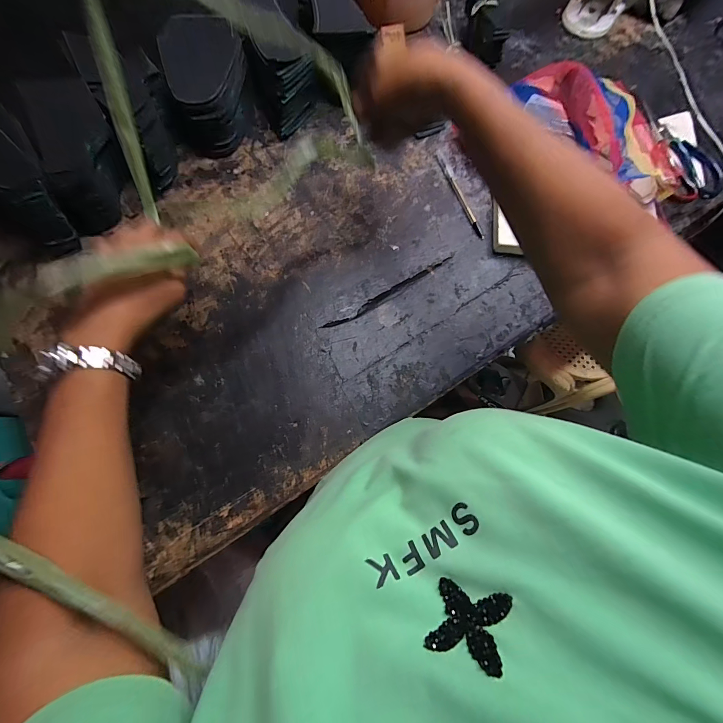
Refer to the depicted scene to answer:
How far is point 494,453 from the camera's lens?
0.187m

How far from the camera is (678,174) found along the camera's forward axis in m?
0.470

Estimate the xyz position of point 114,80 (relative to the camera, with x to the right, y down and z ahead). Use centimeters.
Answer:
(-23.3, -26.5, 31.4)

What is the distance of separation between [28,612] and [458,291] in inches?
18.71

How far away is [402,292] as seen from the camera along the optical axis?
0.440m

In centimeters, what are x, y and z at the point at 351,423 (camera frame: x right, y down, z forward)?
(-1.1, 7.4, 39.3)

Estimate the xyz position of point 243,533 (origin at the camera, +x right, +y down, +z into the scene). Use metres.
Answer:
(-0.130, 0.189, 0.363)

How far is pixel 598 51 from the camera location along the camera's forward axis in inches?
22.64

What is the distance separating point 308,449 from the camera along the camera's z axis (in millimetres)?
385

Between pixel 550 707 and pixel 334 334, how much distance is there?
360mm

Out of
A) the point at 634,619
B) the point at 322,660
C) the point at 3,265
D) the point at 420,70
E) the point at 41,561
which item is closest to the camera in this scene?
the point at 634,619

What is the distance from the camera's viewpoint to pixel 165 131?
0.462m

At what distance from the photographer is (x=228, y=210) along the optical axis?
0.470 metres

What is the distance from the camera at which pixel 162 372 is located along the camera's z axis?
0.404m

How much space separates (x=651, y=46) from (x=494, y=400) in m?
0.773

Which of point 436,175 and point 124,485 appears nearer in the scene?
point 124,485

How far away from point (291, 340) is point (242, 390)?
8.6cm

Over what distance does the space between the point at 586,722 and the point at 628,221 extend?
0.276m

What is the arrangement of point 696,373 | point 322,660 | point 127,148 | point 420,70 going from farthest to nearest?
point 127,148
point 420,70
point 696,373
point 322,660

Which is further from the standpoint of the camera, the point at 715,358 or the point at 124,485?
the point at 124,485

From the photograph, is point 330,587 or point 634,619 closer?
point 634,619

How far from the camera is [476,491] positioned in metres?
0.179

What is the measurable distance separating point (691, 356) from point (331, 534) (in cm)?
22.1
